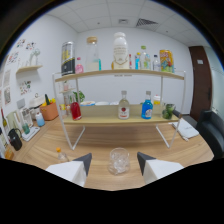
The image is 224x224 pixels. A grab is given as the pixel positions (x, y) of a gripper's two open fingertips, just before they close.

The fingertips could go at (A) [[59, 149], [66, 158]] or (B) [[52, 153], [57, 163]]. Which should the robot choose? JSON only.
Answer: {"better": "A", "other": "misses"}

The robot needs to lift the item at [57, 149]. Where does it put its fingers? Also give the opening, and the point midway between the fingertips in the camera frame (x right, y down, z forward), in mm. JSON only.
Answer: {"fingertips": [[57, 156], [65, 152]], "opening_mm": 40, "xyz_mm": [-191, 157, 259]}

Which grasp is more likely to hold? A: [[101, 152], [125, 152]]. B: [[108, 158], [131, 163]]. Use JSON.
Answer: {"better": "B", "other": "slips"}

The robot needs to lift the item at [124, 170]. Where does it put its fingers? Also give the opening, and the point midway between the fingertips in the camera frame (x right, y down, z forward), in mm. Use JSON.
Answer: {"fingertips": [[106, 160], [132, 160]], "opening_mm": 89, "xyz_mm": [26, 165, 265]}

